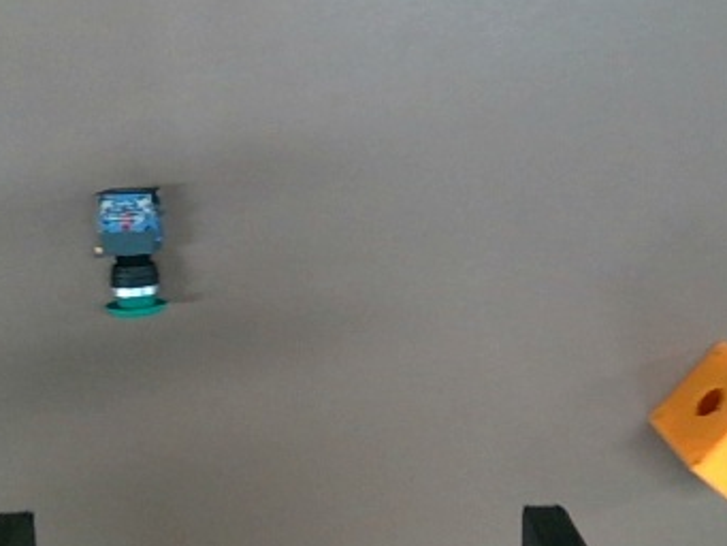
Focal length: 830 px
Input: the depth at the surface at (412,512)? Answer in mm.
Output: 578 mm
Input: What distance separates the surface at (88,327) from the surface at (412,512)? Answer in mm.
Output: 253 mm
Input: Compute the norm of the vector from the surface at (291,154) to the surface at (570,207). Answer in mm.
Output: 180 mm
Input: Distance between the surface at (188,165) and the surface at (133,355) please
Answer in mm.
Output: 132 mm
Input: The surface at (88,327) is how far from the camera? Answer in mm.
Output: 538 mm
Input: Guess how far the surface at (544,50) is from the lens. Answer in mm.
Output: 502 mm
